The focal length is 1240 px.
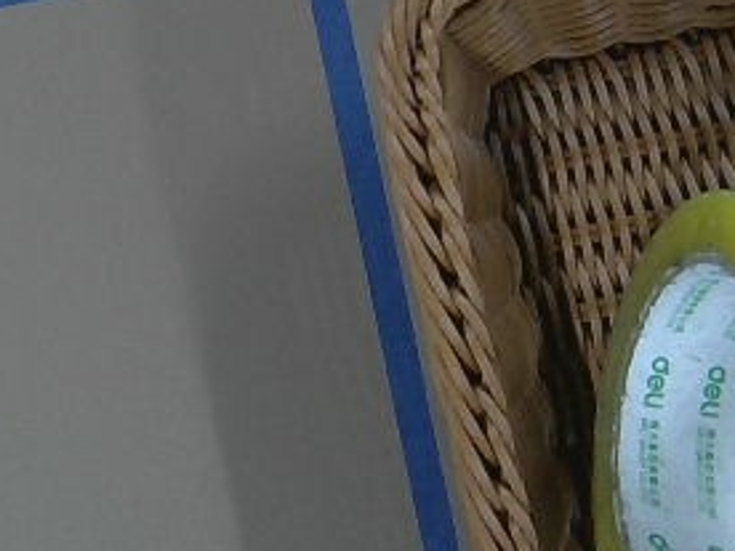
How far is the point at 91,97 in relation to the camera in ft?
1.14

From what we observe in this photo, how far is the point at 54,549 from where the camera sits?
13.94 inches

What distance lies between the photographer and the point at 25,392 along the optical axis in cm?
34.9

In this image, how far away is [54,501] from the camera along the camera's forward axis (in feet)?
1.16

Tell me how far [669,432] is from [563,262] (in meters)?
0.06

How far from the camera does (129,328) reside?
353 mm

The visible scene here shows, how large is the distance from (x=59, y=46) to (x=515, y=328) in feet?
0.49

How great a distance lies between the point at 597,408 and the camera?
347mm

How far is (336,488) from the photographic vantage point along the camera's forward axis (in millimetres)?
365

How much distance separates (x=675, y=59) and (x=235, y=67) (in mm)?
122

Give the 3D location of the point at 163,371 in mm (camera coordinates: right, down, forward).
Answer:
(-58, 28, 355)

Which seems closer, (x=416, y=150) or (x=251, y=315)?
(x=416, y=150)

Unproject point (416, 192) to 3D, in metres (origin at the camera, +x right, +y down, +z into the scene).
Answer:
(0.011, -0.019, 0.294)

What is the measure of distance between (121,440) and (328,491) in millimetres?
61

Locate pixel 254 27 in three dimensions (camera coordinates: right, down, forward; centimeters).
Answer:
(-3.2, -7.1, 35.2)

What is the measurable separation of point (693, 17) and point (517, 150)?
59 millimetres

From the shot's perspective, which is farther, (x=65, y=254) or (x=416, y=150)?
(x=65, y=254)

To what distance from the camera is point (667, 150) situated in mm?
354

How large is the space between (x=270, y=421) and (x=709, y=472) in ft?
0.39

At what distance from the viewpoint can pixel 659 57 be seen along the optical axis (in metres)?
0.35
